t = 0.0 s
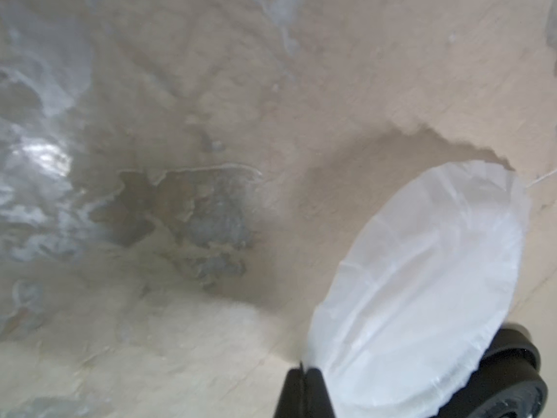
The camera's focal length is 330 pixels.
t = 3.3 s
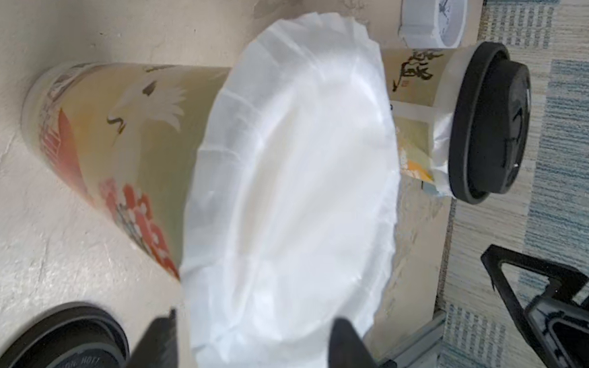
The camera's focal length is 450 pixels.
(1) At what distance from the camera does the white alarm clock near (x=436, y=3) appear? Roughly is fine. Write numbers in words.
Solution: fifty centimetres
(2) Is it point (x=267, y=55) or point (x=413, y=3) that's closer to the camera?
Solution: point (x=267, y=55)
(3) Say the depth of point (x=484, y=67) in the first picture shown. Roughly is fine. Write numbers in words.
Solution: ten centimetres
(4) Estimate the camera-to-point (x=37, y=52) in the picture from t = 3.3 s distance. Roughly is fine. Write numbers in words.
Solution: twenty-two centimetres
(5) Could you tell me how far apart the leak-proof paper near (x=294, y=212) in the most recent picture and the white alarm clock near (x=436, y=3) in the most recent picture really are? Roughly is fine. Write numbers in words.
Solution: forty-five centimetres
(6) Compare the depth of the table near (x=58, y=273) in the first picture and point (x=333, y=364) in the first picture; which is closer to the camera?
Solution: the table near (x=58, y=273) in the first picture
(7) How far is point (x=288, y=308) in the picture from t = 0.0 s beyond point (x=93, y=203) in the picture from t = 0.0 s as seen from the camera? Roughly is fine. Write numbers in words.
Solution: three centimetres
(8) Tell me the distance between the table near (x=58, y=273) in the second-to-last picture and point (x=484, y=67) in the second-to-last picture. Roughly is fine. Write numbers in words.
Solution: thirteen centimetres
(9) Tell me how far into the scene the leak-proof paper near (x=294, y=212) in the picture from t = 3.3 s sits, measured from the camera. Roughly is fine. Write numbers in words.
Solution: fourteen centimetres
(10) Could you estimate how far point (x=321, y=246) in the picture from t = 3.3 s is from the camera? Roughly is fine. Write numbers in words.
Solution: fifteen centimetres
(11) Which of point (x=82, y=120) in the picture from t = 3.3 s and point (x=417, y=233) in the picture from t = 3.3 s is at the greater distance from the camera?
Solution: point (x=417, y=233) in the picture from t = 3.3 s
